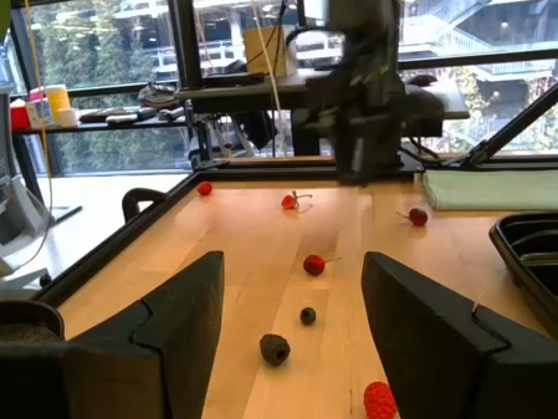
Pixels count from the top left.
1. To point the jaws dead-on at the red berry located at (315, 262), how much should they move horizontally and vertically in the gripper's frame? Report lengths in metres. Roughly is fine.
Right 0.05 metres, then down 0.18 metres.
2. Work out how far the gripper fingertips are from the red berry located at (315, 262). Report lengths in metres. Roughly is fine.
About 0.38 metres.
